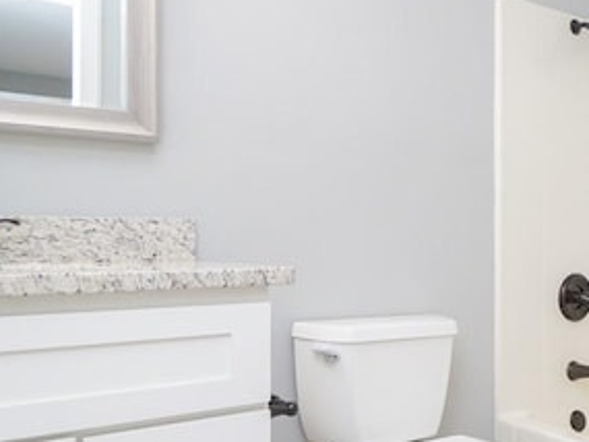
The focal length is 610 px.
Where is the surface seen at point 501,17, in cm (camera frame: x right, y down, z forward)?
(66, -64, 189)

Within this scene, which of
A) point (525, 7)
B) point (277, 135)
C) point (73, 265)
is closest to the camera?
point (73, 265)

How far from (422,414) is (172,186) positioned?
83 cm

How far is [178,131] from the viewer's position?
4.84 feet

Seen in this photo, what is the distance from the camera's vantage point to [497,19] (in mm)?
1892

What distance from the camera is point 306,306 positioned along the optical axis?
1.59 metres

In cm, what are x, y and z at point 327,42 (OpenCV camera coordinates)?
(10, -47, 165)

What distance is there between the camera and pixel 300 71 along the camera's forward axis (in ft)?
5.29

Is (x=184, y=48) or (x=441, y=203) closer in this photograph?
(x=184, y=48)

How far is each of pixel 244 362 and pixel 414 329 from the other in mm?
626

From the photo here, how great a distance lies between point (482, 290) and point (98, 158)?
3.78 feet

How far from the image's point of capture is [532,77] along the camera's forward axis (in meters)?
1.95

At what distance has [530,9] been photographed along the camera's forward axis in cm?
195

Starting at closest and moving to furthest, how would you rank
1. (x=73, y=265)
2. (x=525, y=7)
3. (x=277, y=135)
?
(x=73, y=265) < (x=277, y=135) < (x=525, y=7)

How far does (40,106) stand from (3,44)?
0.14 metres

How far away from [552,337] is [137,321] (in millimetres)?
1508

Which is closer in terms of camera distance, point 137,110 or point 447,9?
point 137,110

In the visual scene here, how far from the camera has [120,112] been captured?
1.40 metres

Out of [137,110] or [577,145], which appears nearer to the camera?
[137,110]

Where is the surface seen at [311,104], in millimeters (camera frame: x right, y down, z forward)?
(52, -302, 1622)

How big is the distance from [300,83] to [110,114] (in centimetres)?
48

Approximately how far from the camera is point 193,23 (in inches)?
58.9

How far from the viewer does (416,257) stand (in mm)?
1748
